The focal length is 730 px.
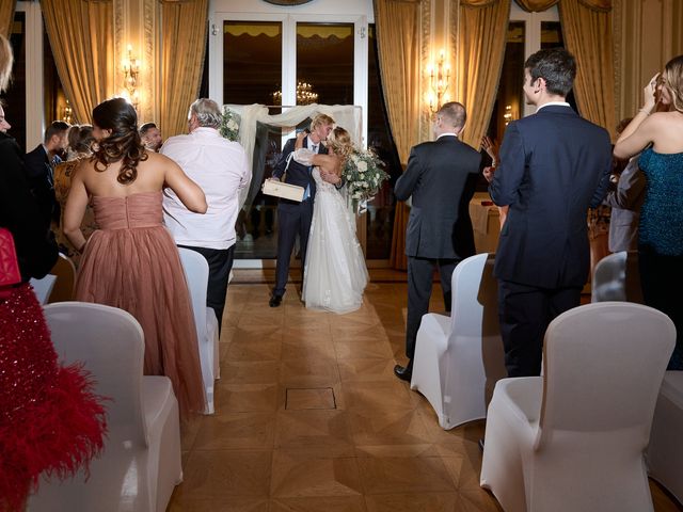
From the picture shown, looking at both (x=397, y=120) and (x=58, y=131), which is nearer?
(x=58, y=131)

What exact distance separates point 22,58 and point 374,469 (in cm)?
754

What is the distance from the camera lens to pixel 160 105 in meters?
8.46

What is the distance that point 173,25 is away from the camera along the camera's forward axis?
27.6 ft

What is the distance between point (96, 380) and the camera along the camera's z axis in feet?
7.39

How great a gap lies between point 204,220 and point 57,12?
5422 millimetres

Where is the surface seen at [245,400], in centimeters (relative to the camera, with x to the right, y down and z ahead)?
(-54, 81, 414)

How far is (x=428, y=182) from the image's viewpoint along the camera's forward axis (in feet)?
14.2

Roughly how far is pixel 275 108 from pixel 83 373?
689 cm

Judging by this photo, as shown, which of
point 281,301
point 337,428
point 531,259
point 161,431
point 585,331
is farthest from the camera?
point 281,301

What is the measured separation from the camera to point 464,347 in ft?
11.8

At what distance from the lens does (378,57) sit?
8.71 metres

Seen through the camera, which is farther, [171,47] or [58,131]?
[171,47]

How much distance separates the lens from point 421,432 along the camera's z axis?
3.64 metres

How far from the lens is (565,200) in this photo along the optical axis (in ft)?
10.2

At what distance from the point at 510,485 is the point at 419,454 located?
739 millimetres

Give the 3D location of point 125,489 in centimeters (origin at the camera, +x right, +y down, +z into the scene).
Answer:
(-72, 77, 243)

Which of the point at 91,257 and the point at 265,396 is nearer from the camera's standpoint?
the point at 91,257

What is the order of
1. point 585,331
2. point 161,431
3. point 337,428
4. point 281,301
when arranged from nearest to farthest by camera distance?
point 585,331, point 161,431, point 337,428, point 281,301

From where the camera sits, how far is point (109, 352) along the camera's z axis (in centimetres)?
224

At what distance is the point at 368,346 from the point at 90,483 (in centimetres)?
312

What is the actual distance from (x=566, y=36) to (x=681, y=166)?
6.21 m

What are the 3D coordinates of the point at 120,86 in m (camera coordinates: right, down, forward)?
(-2.52, -1.93, 8.37)
